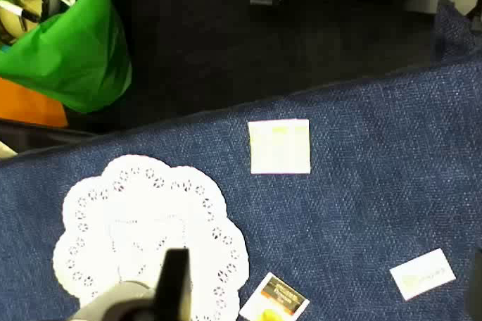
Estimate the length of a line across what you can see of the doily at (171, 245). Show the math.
True size ≈ 23.0 cm
Endpoints: (63, 216), (248, 266)
Size in pixels = √((248 − 63)² + (266 − 216)²) = 192 px
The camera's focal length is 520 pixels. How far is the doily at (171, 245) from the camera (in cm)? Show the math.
Distance from the camera = focal length × true size ÷ size in pixels = 520 × 23.0 ÷ 192 = 62.3 cm
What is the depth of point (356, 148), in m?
0.544
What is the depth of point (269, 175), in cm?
56.8
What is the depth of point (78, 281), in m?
0.642
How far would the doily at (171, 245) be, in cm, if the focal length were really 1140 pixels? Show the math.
Distance from the camera = focal length × true size ÷ size in pixels = 1140 × 23.0 ÷ 192 = 136.6 cm
